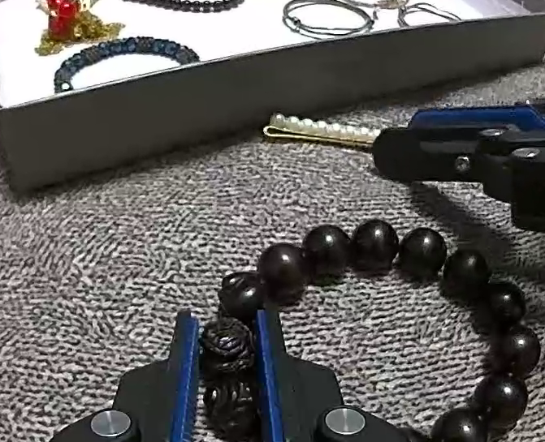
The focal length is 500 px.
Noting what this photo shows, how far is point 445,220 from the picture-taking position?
0.536 feet

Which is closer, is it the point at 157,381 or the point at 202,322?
the point at 157,381

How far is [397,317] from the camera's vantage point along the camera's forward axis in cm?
13.6

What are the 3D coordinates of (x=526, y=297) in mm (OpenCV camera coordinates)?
(81, 24, 144)

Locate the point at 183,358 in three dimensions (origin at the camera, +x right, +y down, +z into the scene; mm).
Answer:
(-18, 28, 99)

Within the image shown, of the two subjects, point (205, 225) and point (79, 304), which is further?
point (205, 225)

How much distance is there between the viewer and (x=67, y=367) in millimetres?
114

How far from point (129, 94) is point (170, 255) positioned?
2.04 inches

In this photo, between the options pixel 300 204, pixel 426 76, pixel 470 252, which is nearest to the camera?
pixel 470 252

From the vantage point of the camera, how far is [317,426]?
0.08m

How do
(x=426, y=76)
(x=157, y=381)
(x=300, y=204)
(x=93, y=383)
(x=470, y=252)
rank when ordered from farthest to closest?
(x=426, y=76), (x=300, y=204), (x=470, y=252), (x=93, y=383), (x=157, y=381)

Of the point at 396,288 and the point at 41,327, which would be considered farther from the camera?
the point at 396,288

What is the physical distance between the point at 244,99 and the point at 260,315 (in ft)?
0.28

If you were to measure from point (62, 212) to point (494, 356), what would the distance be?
0.450 feet

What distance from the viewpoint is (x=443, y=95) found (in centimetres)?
21.9

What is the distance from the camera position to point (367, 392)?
12.0cm

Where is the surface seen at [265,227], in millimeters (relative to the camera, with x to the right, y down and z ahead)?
(-2, 2, 154)

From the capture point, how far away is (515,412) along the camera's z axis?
0.11 meters

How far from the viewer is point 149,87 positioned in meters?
0.15

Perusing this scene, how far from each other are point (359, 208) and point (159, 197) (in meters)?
0.07

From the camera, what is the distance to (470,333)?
13.3 centimetres

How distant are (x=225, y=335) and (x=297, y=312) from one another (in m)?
0.03

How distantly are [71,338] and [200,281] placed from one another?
0.04m
